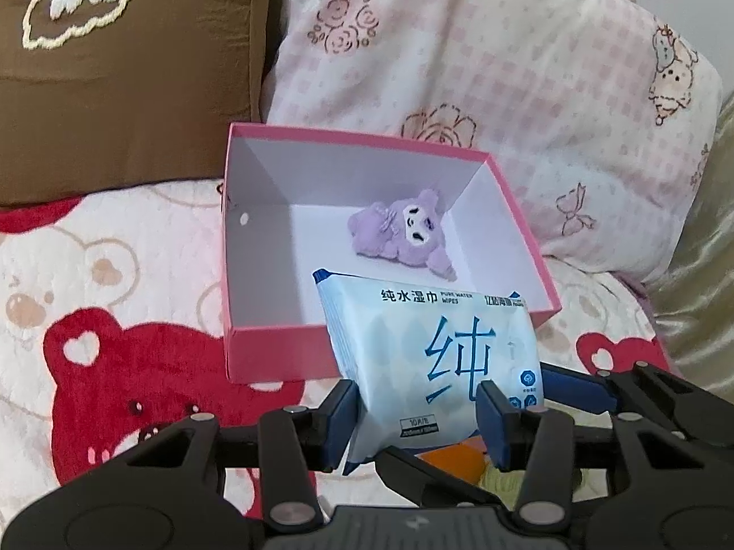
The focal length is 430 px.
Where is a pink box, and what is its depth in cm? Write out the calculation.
Location: (294, 187)
Endpoints: (222, 254), (536, 243)
Apparent span = √((536 − 222)² + (254 − 243)²) = 314 px
Actual span ≈ 31.5 cm
Depth = focal length × actual span ÷ apparent span = 430 × 31.5 ÷ 314 = 43.1 cm
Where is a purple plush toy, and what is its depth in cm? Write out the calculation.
Location: (404, 231)
Endpoints: (355, 251), (443, 233)
Apparent span = √((443 − 355)² + (251 − 233)²) = 90 px
Actual span ≈ 10.0 cm
Depth = focal length × actual span ÷ apparent span = 430 × 10.0 ÷ 90 = 47.8 cm
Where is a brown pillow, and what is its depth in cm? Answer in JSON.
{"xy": [126, 90], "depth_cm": 30.4}
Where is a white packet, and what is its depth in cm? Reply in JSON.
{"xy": [417, 349], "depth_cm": 16.5}
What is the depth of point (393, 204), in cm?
47.6
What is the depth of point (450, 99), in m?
0.44
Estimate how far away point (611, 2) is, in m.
0.39
